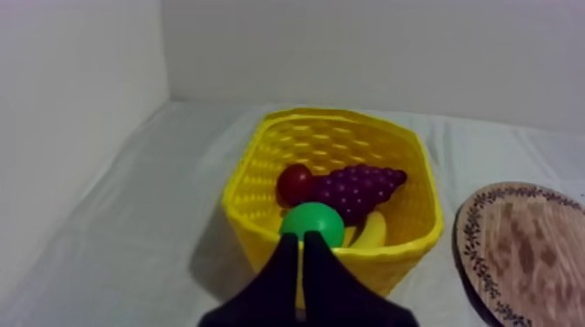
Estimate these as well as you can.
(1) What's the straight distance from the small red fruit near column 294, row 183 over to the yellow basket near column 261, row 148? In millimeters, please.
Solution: Best guess: 61 mm.
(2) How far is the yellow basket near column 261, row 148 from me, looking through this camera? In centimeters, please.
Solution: Maybe 37.1 cm.
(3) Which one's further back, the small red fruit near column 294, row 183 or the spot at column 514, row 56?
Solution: The farther one is the spot at column 514, row 56.
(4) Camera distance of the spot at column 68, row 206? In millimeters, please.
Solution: Around 396 mm.
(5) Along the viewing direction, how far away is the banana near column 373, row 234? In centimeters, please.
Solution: Around 34.8 cm.
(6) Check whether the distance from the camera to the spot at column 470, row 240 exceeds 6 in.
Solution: Yes.
